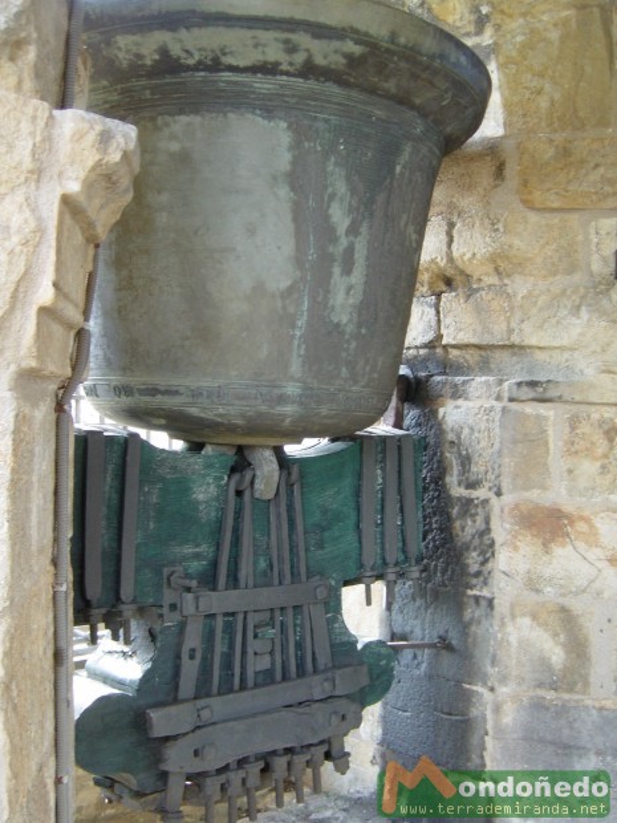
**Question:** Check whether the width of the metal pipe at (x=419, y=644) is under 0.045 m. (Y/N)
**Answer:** Y

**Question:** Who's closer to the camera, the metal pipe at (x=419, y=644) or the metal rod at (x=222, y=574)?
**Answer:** metal rod

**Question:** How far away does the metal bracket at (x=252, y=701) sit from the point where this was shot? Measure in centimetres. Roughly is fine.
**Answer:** 319

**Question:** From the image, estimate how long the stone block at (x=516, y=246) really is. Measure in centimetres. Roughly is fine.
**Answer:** 36

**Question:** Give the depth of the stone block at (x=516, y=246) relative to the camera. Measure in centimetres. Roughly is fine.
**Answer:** 373

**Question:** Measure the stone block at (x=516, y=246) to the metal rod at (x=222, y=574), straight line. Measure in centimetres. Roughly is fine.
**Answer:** 125

